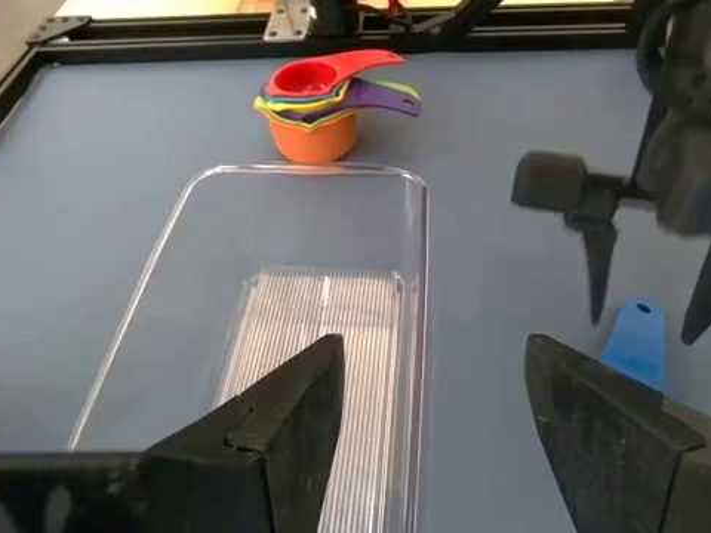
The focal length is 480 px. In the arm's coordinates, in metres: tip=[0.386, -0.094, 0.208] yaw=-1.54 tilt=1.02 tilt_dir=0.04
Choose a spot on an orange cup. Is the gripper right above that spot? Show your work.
Orange cup: at (320, 142)
Spot straight below the gripper: (418, 529)
Error right in the image ~ -0.078 m
Error up in the image ~ 0.298 m
Image right, in the arm's axes = (cos(yaw), sin(yaw)) = (cos(-1.54), sin(-1.54)) = (0.031, -1.000)
Image up, in the arm's axes = (-sin(yaw), cos(yaw)) = (1.000, 0.031)
Move = error right * image right + error up * image up = -0.078 * (0.031, -1.000) + 0.298 * (1.000, 0.031) = (0.296, 0.087) m
Goal = tip + move = (0.386, -0.094) + (0.296, 0.087) = (0.682, -0.007) m
Length of the move = sqrt(0.296**2 + 0.087**2) = 0.309 m
Lined up (within 0.02 m)? 0.309 >= 0.02, so no
